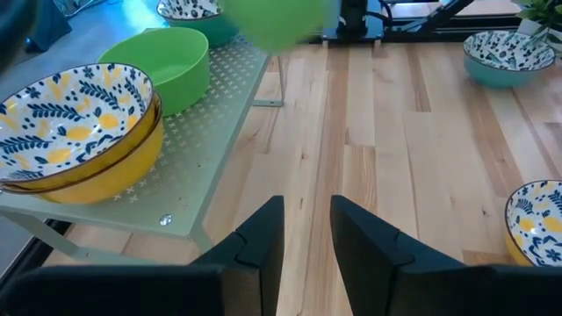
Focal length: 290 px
Operator: To line the hand up with the green bowl at (x=167, y=52), how far left or right, and how far up or down?
a. right: 140 mm, down: 62 mm b. right: 140 mm, up: 62 mm c. left: 140 mm, up: 62 mm d. left: 140 mm, down: 62 mm
Robot: c.
Operator: What's the z-distance of the green bowl at (x=167, y=52) from the camera?
a. 314 mm b. 216 mm
Robot: a.
Operator: Test item: indicate whether the yellow-and-blue patterned mini bowl at (x=71, y=118) is located left or right of the gripper.
a. right b. left
Robot: b.
Operator: To grab the yellow lemon-patterned mini bowl at (x=533, y=205), do I steer left or right?
a. right b. left
Robot: a.
Operator: Given the gripper's current pointing direction, how far ahead of the fingertips is the yellow lemon-patterned mini bowl at (x=533, y=205)?
a. 77 mm b. 114 mm c. 169 mm d. 251 mm
Robot: c.
